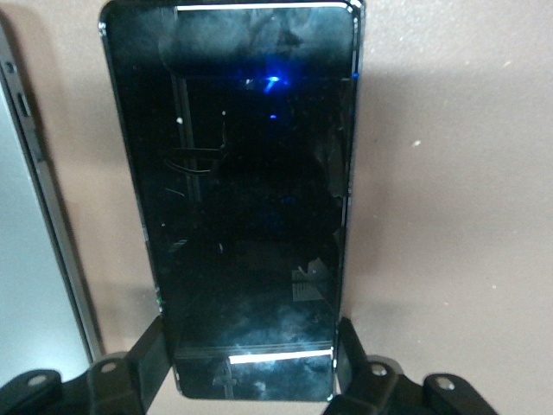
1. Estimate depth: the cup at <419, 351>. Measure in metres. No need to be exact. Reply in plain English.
I can't see the cup here.
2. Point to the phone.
<246, 199>
